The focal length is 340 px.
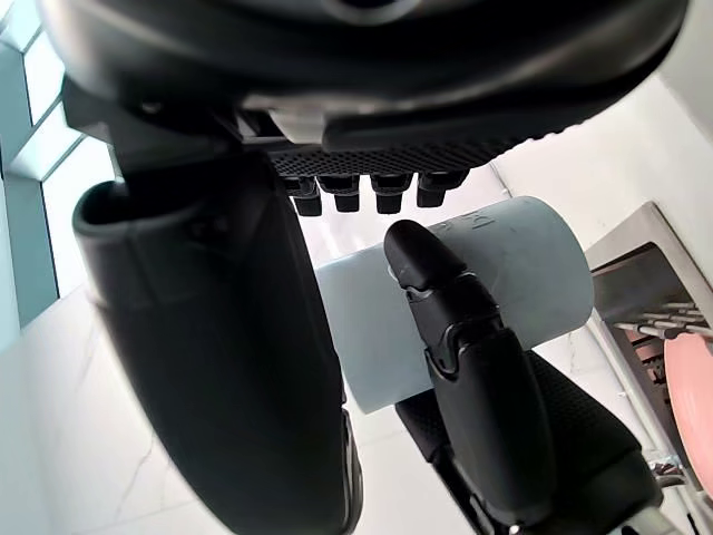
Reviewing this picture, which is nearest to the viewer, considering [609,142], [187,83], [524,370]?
[187,83]

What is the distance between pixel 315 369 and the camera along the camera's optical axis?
2.63 inches

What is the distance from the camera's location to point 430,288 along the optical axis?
0.112 metres

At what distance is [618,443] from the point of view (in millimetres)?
129

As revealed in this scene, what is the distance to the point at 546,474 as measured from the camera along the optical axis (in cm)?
10.6

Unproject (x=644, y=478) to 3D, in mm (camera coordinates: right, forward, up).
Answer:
(103, 121, -75)

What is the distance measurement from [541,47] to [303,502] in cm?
8.6

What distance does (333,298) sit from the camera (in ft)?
0.465

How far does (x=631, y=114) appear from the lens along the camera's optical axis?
191 mm

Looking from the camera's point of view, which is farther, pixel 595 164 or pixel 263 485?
pixel 595 164

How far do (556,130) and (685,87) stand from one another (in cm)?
14.4

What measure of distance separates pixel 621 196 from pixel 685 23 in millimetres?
142

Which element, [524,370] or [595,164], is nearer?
[524,370]

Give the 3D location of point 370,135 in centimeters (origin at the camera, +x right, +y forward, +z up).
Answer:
(0.1, 5.8, 2.4)

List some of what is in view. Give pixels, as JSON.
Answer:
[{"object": "cup", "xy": [491, 278]}]

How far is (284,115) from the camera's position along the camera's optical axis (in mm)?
54

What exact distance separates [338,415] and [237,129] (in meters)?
0.059

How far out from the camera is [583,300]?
0.149m
